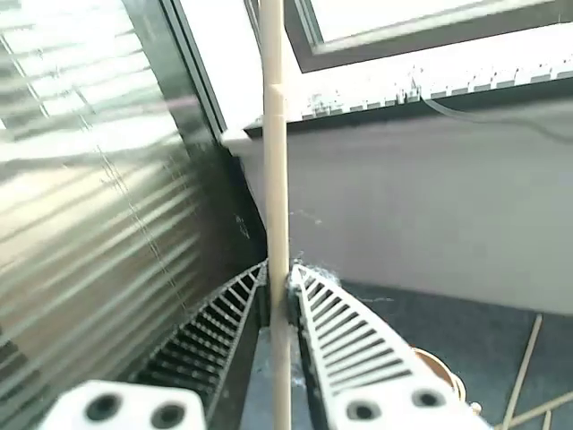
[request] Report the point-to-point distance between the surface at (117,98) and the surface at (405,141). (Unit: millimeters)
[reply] about 425 mm
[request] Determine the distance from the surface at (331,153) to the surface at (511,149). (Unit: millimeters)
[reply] about 244 mm
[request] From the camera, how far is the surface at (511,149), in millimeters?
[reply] about 501 mm
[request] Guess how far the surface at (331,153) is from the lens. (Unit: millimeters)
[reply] about 638 mm
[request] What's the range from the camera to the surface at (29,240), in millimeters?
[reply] about 538 mm
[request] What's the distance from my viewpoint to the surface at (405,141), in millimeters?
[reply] about 567 mm
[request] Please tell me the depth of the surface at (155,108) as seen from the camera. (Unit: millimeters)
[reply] about 655 mm
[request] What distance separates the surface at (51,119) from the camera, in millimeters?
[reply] about 549 mm
